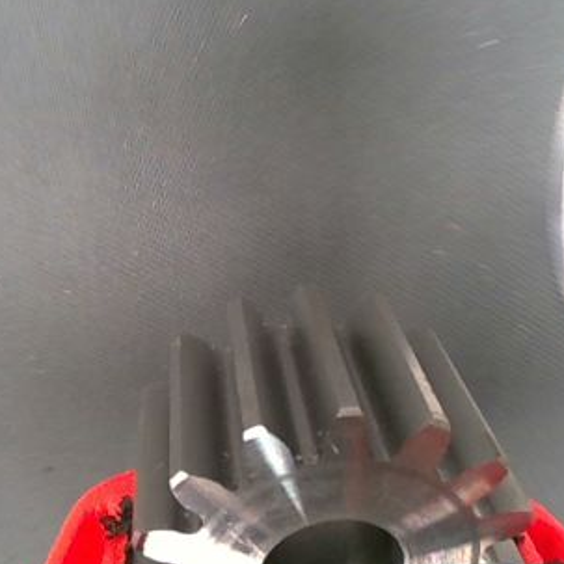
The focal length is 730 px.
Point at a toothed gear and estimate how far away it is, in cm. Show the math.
Location: (328, 501)
Edge pixels: (140, 483), (527, 503)
Size in pixels = sqrt((527 - 140)^2 + (503 - 483)^2) = 388 px
True size: about 4.0 cm
Depth = focal length * true size / size in pixels = 730 * 4.0 / 388 = 7.5 cm
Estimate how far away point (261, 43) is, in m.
0.124
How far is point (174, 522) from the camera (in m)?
0.071
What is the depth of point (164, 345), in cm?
14.6
